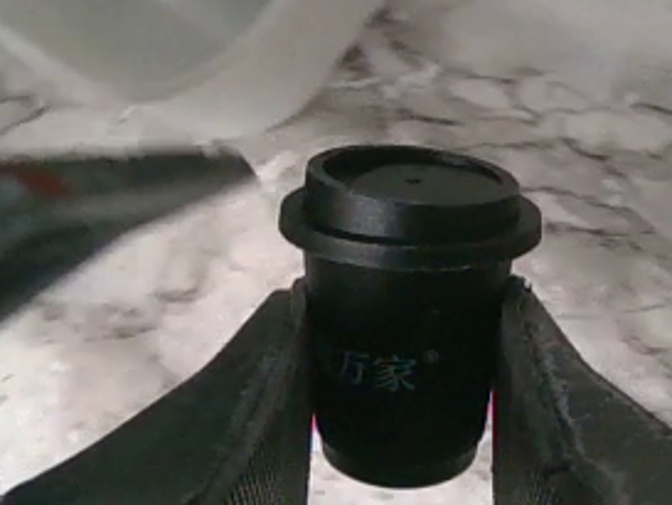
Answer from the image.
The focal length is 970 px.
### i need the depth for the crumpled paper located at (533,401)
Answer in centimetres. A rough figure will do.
Not in this picture.

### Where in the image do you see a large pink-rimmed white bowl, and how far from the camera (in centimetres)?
Not in the image.

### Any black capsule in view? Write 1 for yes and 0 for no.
1

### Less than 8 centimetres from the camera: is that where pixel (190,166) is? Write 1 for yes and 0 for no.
0

